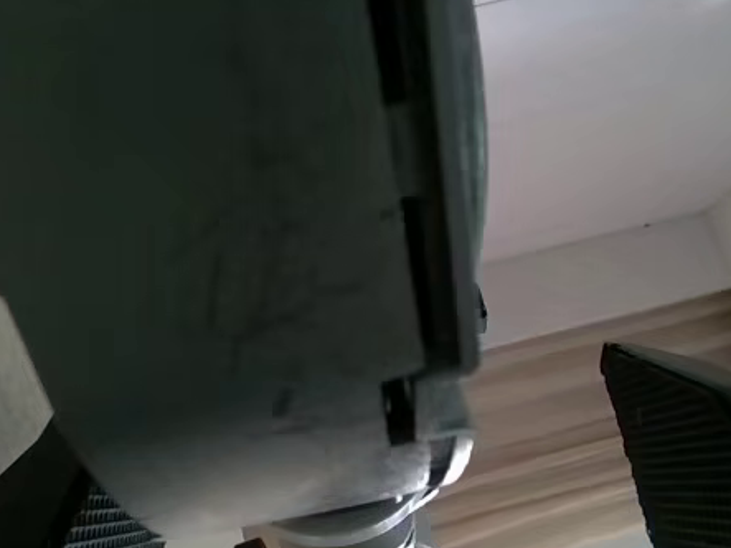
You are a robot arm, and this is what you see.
Find the depth of pixel (304, 321).
6.0 cm
Of pixel (278, 472) and pixel (400, 537), which lies nearer to the camera?
pixel (278, 472)
Is pixel (674, 396) out past 4.1 cm from the camera?
yes
distance from camera to pixel (53, 482)?
6.3 cm
Distance of pixel (304, 321) relative to pixel (674, 396)?
5.3 cm
I'd like the distance from the camera to pixel (228, 476).
6.8 cm
Please give distance of pixel (278, 472) from pixel (53, 482).
2.3 cm
